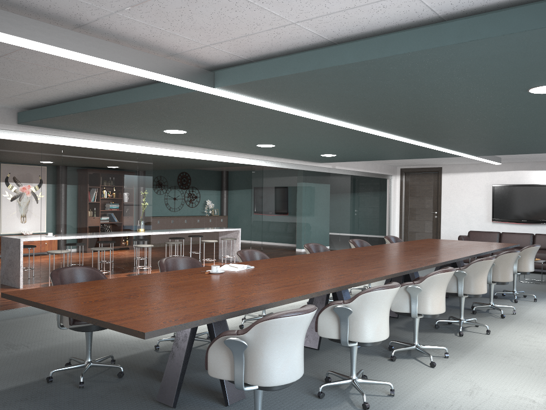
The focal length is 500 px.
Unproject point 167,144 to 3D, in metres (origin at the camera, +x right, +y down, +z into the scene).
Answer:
(-1.42, -0.81, 6.77)

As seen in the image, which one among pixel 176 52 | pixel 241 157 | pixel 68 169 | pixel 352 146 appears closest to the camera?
pixel 176 52

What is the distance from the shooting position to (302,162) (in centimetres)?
922

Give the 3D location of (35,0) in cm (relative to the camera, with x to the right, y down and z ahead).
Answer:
(-111, -96, 235)

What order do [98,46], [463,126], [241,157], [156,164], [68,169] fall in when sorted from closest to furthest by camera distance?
1. [98,46]
2. [463,126]
3. [68,169]
4. [241,157]
5. [156,164]

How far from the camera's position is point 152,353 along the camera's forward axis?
4.15 metres

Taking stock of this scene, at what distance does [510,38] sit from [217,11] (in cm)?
138

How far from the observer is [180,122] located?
4.90 metres

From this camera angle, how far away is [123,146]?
632cm

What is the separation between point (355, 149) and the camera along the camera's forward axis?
7.10 meters

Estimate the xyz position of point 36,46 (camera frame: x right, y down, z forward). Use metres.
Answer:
(-1.16, -0.78, 2.47)

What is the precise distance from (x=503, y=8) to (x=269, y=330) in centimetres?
186

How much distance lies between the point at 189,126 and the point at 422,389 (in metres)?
3.30

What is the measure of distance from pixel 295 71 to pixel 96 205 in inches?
154

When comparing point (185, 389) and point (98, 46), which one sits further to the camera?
point (185, 389)

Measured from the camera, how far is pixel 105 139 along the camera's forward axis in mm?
6034

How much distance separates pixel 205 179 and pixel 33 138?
1003 cm

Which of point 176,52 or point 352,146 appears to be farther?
point 352,146

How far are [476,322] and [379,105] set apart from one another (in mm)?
2517

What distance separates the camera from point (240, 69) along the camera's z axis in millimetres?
3253

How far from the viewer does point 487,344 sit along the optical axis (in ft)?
14.9

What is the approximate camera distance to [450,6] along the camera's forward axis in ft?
7.67
